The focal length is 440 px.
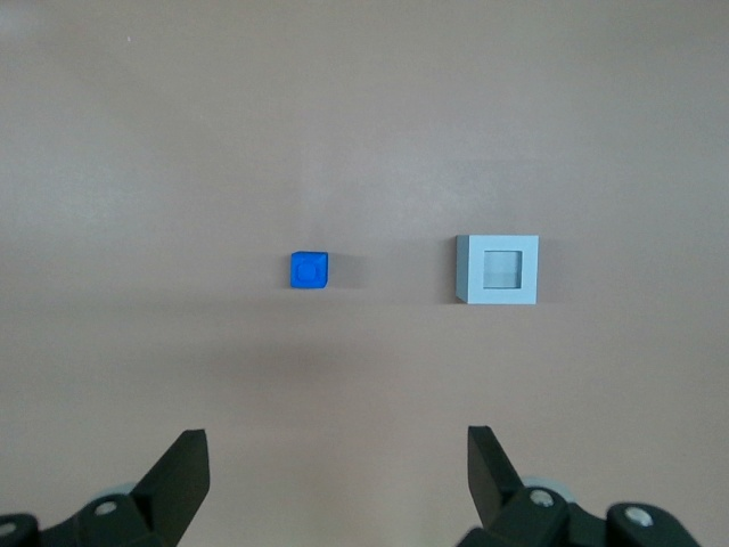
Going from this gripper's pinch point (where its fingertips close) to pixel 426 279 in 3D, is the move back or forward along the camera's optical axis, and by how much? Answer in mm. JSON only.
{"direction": "forward", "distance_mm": 495}

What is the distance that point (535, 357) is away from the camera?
2.171ft

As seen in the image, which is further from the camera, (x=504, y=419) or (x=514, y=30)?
(x=504, y=419)

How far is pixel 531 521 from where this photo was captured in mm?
89

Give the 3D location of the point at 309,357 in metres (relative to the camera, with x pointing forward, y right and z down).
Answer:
(0.662, -0.091, 0.125)

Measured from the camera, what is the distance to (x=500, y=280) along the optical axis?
0.580 m

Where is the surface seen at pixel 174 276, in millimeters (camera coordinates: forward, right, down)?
(649, -289, 3)

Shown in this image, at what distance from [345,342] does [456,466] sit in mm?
261

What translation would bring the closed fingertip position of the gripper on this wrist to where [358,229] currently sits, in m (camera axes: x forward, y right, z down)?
(0.488, -0.007, -0.118)

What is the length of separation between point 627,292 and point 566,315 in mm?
96

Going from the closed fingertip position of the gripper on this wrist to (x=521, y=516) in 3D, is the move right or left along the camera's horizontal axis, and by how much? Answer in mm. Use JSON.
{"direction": "right", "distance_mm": 42}

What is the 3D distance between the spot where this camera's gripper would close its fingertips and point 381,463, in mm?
577

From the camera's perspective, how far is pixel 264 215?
641 millimetres

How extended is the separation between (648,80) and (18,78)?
0.899 m

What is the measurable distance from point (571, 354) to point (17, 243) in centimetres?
84.5

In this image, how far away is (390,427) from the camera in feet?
2.207

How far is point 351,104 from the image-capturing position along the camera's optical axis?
24.59 inches

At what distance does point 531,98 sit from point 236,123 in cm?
42.4

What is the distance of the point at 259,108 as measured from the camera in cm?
62.5

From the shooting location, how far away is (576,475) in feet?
2.233

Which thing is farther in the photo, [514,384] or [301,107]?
[514,384]

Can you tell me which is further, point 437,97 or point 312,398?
point 312,398

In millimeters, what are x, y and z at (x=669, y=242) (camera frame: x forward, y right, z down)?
(645, 444, -48)

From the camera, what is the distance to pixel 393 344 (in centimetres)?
66.0

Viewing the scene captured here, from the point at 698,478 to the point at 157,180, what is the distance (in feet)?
3.092
